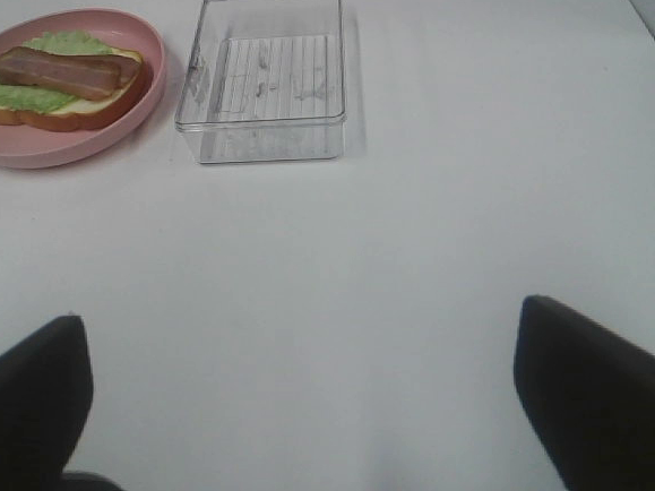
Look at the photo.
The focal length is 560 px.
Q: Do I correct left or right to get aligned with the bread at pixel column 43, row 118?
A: left
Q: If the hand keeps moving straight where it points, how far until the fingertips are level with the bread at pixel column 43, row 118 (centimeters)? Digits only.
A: 38.9
